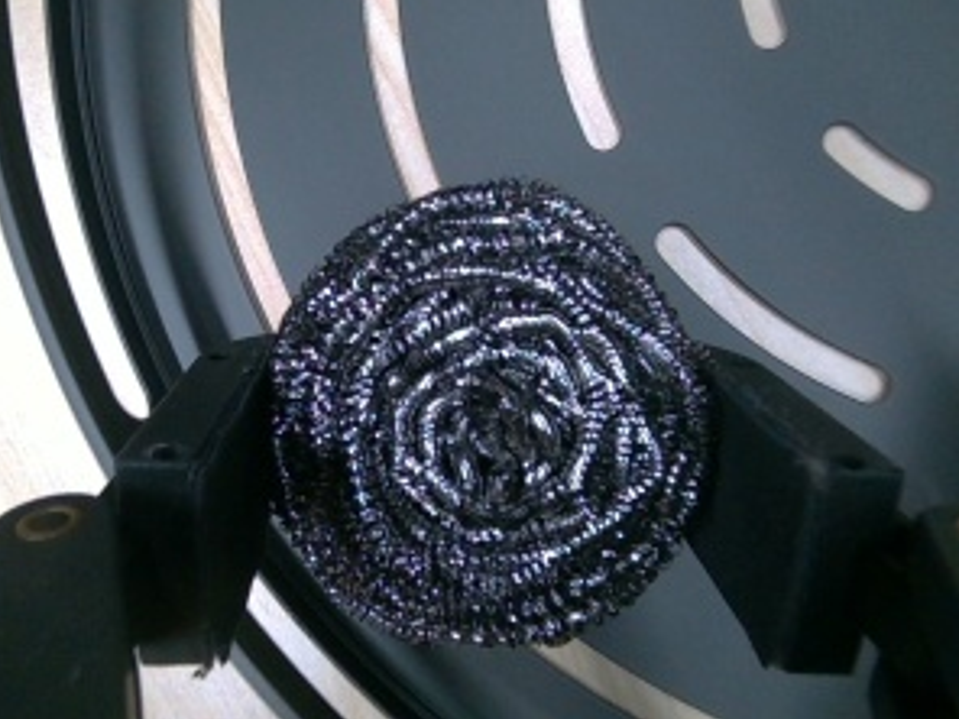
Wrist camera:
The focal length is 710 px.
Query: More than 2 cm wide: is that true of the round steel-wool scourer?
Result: yes
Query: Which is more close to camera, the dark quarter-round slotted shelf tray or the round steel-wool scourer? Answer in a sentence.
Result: Looking at the dark quarter-round slotted shelf tray and the round steel-wool scourer, the camera sits closer to the round steel-wool scourer.
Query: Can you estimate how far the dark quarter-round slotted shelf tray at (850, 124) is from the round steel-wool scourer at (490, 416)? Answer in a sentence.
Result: The 3D distance between the round steel-wool scourer and the dark quarter-round slotted shelf tray comes to 12.6 cm.
